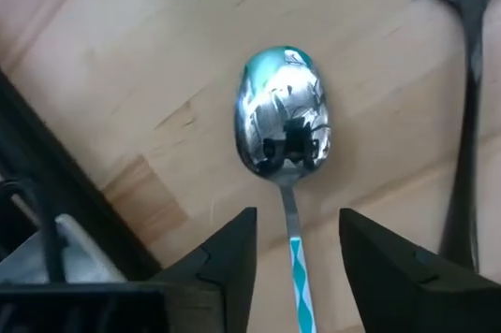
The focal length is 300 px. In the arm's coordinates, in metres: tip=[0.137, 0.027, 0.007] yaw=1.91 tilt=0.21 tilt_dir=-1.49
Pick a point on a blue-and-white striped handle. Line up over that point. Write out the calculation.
Blue-and-white striped handle: pixel (307, 301)
Where the gripper would land: (305, 195)
Error right in the picture: about 0.003 m
Error up in the picture: about -0.051 m
Picture right, in the arm's axes = (cos(yaw), sin(yaw)) = (cos(1.91), sin(1.91)) = (-0.333, 0.943)
Picture up, in the arm's axes = (-sin(yaw), cos(yaw)) = (-0.943, -0.333)
Move = error right * picture right + error up * picture up = 0.003 * (-0.333, 0.943) + (-0.051) * (-0.943, -0.333) = (0.047, 0.020) m
New position = tip + move = (0.137, 0.027) + (0.047, 0.020) = (0.184, 0.047) m
Distance to move = sqrt(0.047^2 + 0.020^2) = 0.051 m
Lined up before moving (within 0.02 m)? 0.051 >= 0.02, so no
